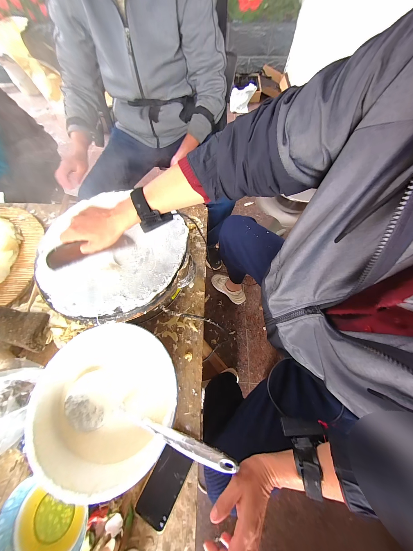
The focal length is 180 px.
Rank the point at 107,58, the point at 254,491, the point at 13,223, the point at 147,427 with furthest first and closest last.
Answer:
1. the point at 13,223
2. the point at 107,58
3. the point at 147,427
4. the point at 254,491

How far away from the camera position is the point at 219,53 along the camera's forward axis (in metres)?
0.541

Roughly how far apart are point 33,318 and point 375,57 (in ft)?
2.512

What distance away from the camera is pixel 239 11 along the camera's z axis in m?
1.580

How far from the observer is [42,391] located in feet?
1.296

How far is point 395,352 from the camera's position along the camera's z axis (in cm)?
14.8

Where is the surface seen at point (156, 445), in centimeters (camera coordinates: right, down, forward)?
(-10.0, 33.8, 35.8)

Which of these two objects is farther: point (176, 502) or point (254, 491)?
point (176, 502)

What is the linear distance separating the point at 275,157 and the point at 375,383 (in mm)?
282

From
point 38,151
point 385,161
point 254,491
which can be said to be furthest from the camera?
point 38,151

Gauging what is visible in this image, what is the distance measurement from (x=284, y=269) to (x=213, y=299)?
0.770 metres

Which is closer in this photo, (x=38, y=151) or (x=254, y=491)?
(x=254, y=491)

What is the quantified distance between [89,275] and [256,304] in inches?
32.99

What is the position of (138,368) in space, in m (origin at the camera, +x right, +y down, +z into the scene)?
(-0.161, 0.220, 0.428)

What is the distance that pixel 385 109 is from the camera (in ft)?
0.442

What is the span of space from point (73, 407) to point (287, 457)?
0.447 m

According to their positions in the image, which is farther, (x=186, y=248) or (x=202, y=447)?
(x=186, y=248)

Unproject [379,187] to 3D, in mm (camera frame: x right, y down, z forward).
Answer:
(161, -82, 167)

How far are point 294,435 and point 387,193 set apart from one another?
15.39 inches

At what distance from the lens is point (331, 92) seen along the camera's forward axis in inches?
6.45

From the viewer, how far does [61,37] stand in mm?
513

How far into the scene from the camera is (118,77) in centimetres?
51.9

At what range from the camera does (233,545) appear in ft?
0.792
